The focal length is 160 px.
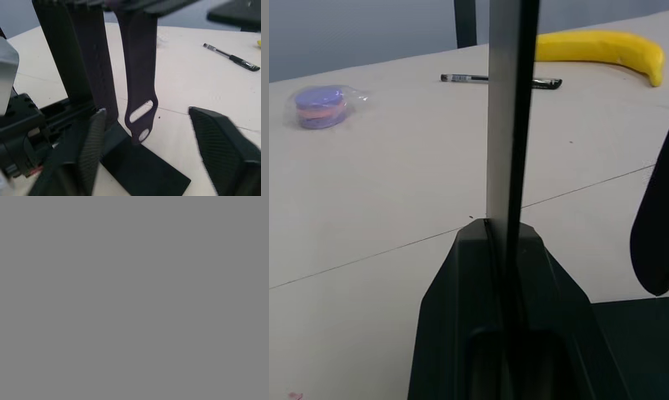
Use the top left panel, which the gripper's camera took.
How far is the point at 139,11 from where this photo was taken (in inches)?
2.37

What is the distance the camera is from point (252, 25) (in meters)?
0.064

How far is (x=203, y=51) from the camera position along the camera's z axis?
1.306 feet

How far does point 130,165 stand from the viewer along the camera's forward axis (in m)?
0.187

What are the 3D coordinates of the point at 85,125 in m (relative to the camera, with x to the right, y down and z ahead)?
(-0.022, 0.014, 0.077)

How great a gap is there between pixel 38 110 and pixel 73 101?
33 millimetres

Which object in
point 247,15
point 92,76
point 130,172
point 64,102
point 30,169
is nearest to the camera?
point 247,15

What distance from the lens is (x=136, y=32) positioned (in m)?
0.070

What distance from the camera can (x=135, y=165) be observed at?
0.187m

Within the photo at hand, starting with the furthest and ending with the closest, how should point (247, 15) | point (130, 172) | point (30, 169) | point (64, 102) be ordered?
1. point (130, 172)
2. point (64, 102)
3. point (30, 169)
4. point (247, 15)

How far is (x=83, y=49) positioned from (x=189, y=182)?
171 millimetres

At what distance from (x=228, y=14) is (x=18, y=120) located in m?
0.127

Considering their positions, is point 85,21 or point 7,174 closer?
point 85,21

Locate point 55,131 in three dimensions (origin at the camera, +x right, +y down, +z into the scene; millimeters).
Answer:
(-58, 27, 121)

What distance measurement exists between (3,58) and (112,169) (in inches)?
6.23

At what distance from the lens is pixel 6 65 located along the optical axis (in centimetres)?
7.2

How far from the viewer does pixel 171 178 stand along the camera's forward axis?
6.86 inches

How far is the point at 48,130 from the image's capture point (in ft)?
0.382

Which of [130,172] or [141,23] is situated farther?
[130,172]

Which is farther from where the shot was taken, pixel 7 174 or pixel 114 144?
pixel 114 144

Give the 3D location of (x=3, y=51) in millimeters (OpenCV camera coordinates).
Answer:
(-58, -20, 72)
